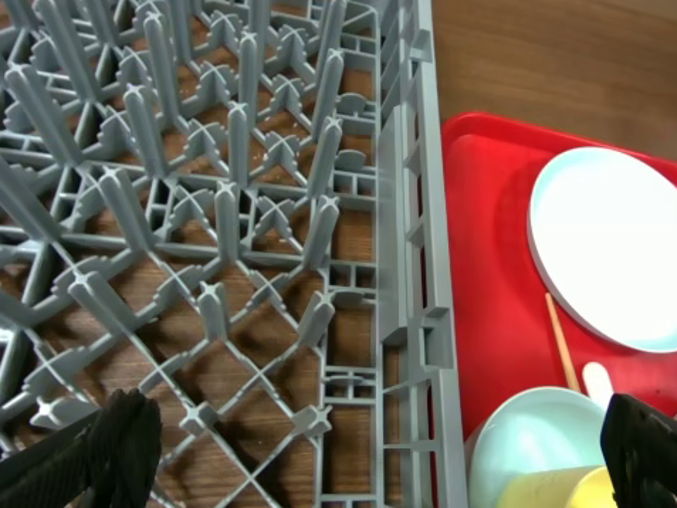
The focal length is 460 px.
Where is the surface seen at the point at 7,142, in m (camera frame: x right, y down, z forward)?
(-0.205, -0.069, 0.304)

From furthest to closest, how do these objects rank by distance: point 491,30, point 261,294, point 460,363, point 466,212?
point 491,30 > point 466,212 > point 460,363 > point 261,294

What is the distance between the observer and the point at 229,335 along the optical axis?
281mm

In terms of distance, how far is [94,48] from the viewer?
0.339m

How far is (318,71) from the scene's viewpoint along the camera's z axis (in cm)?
36.8

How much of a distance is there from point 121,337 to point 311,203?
0.143 meters

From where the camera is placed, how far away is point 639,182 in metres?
0.399

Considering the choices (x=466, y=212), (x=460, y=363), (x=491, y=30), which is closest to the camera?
(x=460, y=363)

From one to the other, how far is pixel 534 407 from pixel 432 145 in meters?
0.178

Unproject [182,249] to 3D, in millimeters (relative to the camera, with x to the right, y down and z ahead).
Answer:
(-96, -3, 295)

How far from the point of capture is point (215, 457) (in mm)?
261

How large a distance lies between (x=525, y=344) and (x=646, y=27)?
0.463 m

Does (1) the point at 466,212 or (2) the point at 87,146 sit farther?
(1) the point at 466,212

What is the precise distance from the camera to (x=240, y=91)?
12.44 inches

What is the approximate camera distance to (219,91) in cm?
34.2

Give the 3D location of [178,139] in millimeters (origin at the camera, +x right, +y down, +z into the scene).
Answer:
(-112, -81, 336)

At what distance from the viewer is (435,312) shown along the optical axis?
22.4cm

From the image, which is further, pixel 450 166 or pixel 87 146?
pixel 450 166

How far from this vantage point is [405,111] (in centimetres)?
30.6

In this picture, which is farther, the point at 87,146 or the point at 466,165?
the point at 466,165

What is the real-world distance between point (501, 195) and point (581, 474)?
0.228 metres

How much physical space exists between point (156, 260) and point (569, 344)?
0.973 ft

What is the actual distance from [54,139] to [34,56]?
0.087m
